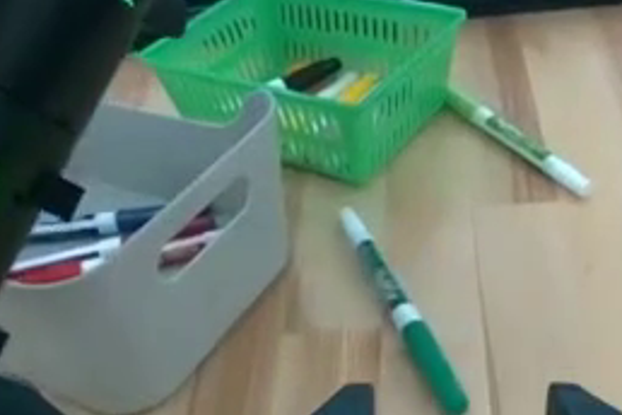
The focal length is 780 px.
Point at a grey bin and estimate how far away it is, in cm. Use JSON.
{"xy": [116, 329], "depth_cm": 28.2}
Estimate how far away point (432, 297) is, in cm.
35.0
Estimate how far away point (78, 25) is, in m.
0.180
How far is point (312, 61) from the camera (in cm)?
50.1
